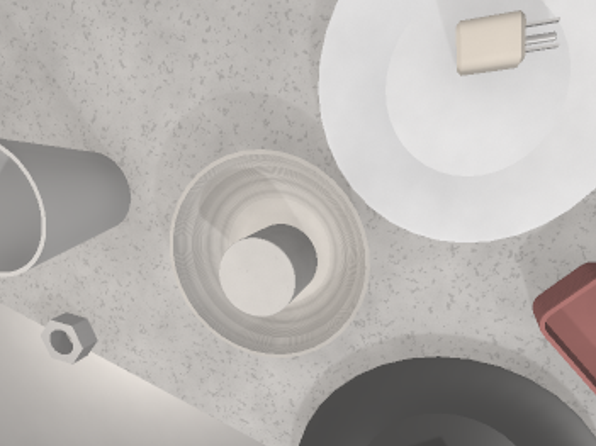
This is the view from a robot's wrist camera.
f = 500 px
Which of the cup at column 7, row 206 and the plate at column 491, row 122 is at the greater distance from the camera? the cup
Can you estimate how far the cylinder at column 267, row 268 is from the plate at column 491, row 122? ~7 inches
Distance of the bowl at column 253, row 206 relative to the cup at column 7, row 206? ~7 inches
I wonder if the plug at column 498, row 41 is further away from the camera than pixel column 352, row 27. no
